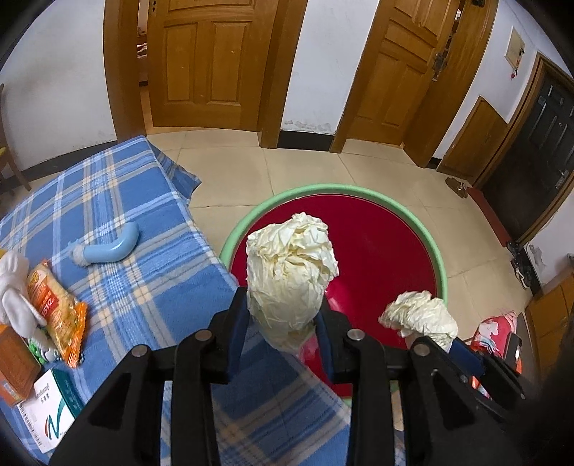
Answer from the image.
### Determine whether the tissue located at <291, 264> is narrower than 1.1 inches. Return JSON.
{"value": false}

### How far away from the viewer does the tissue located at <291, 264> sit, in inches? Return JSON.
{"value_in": 4}

